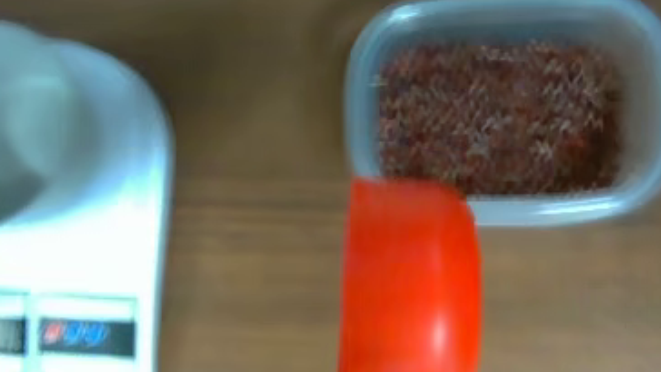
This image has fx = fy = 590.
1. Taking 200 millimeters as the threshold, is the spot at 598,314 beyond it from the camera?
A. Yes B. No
A.
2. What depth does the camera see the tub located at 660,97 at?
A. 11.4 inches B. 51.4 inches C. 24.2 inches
A.
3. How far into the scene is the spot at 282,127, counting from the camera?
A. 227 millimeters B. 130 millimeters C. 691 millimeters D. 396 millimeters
D.
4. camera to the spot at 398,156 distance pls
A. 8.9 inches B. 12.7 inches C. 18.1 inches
B.
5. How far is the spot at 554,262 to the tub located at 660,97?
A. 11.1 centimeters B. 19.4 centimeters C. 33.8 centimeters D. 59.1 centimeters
A.
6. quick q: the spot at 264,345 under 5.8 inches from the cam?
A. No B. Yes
A.
